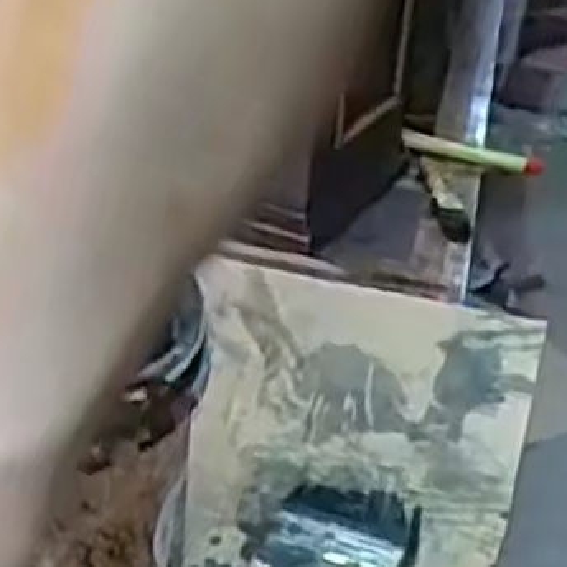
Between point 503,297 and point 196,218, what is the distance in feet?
7.24

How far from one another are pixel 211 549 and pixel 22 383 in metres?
0.52

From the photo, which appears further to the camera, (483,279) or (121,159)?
(483,279)

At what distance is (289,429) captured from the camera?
756mm

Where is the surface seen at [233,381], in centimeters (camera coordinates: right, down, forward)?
(-3.1, 6.1, 77.7)

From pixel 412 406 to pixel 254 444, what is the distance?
9.9 cm

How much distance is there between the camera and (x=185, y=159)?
190 mm

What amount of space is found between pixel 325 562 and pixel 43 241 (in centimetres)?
50.3

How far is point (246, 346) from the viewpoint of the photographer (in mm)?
793

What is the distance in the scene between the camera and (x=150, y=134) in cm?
18.8

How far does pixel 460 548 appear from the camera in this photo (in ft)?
2.25

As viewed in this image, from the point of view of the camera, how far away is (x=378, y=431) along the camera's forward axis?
0.75 m

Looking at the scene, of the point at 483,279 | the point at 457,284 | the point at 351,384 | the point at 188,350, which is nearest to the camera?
the point at 188,350

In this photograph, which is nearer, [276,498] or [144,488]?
[144,488]

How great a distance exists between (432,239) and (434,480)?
0.35 metres

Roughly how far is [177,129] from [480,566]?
523 millimetres

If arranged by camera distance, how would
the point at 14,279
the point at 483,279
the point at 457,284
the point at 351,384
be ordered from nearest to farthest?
the point at 14,279 → the point at 351,384 → the point at 457,284 → the point at 483,279

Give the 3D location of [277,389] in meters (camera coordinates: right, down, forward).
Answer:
(-0.004, 0.067, 0.776)

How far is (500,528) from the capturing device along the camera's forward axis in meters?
0.70

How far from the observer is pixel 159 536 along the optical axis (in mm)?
612

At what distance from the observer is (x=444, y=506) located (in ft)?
2.34

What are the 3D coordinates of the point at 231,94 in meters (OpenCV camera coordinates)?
(-0.008, -0.029, 0.194)

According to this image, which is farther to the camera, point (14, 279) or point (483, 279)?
point (483, 279)
